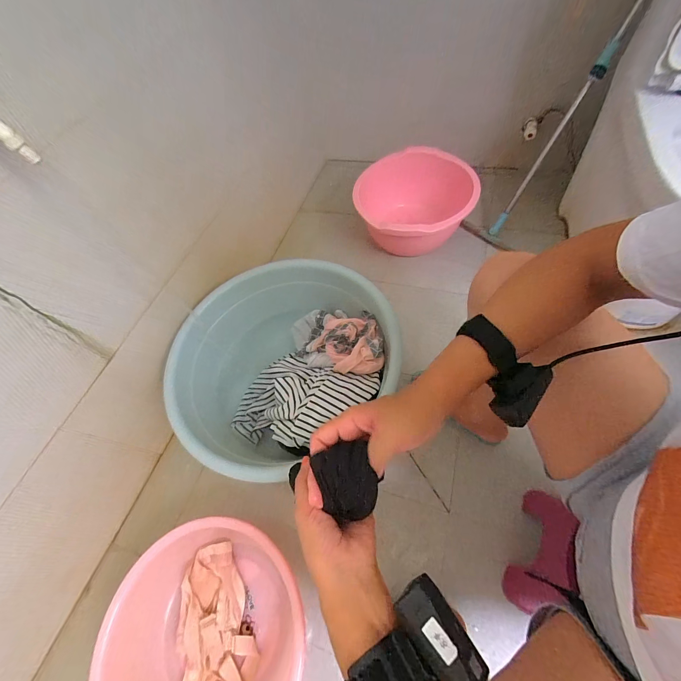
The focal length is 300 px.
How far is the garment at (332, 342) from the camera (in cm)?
78.0
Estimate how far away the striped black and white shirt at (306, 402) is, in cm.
72.3
